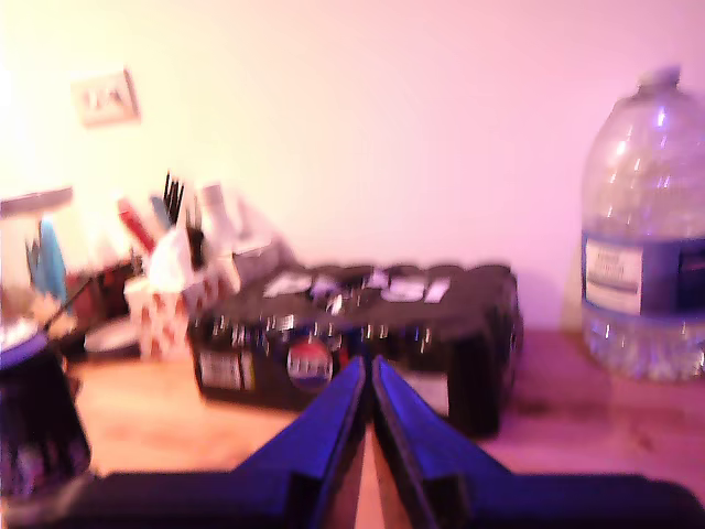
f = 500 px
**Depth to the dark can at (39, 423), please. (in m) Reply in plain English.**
Its depth is about 0.34 m.

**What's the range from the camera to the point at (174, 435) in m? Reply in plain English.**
Approximately 0.59 m.

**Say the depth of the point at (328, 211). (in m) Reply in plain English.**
The camera is 0.81 m from the point at (328, 211).

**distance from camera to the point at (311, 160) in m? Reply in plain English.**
Close to 0.80 m.

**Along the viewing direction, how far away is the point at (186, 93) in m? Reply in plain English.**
Depth: 0.84 m.

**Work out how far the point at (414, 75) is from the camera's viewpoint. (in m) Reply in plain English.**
It's roughly 0.70 m from the lens.

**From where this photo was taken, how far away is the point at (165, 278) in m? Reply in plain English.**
Depth: 0.79 m.

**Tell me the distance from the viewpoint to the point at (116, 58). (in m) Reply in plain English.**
It's roughly 0.88 m from the lens.

